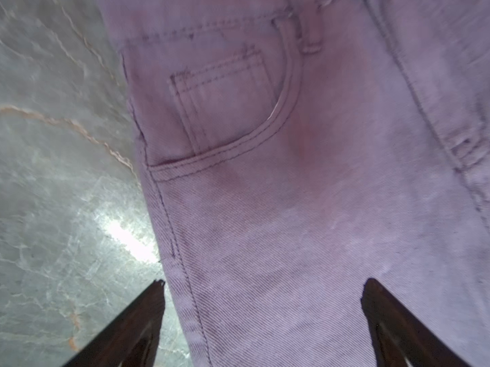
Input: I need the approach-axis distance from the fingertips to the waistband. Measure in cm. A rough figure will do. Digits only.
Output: 10
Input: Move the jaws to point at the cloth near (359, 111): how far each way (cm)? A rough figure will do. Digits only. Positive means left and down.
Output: [-7, -5]
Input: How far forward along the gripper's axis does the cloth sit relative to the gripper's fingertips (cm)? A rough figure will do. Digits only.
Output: 9
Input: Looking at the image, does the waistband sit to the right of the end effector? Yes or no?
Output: No.
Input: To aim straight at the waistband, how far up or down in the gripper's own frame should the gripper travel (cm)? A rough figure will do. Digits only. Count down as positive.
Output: -11
